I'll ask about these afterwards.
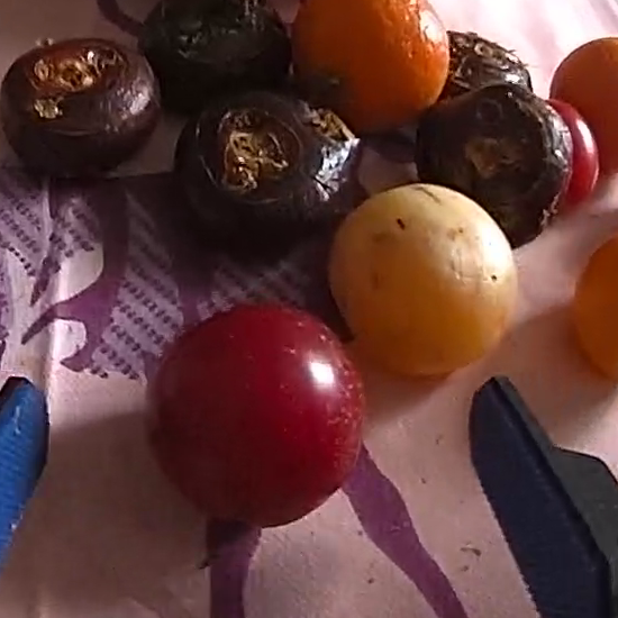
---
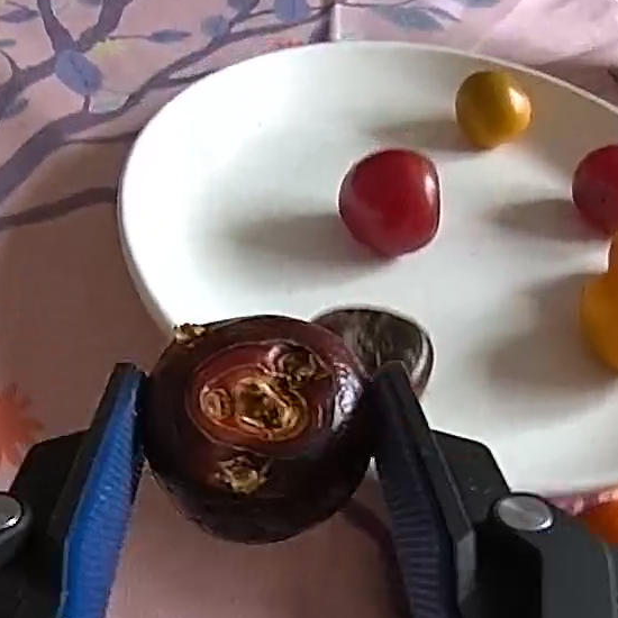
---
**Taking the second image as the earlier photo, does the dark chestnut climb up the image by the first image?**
yes

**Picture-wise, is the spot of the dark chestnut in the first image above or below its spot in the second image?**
above

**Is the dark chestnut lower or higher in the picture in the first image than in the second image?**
higher

